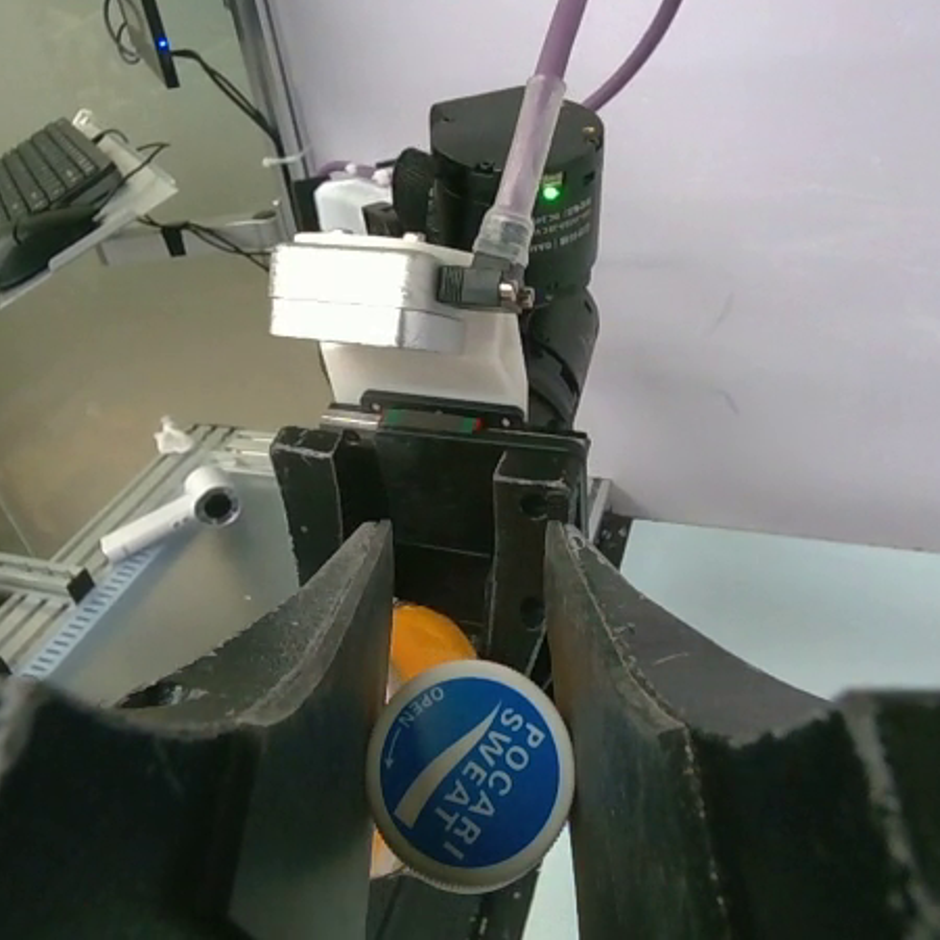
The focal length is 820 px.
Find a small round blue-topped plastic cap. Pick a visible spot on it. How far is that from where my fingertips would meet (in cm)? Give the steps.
Where the fingertips would meet: at (470, 536), depth ~ 14.9 cm
Small round blue-topped plastic cap: at (471, 761), depth ~ 10.3 cm
Forward = object depth - fingertip depth = 10.3 - 14.9 = -4.6 cm
Right of the fingertips ~ 0.0 cm
Down from the fingertips ~ 2.3 cm
Total distance = sqrt(forward**2 + right**2 + down**2) = sqrt((-4.6)**2 + 0.0**2 + 2.3**2) = 5.1 cm
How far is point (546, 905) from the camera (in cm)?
55.2
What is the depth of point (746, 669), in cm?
8.2
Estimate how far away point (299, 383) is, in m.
1.055
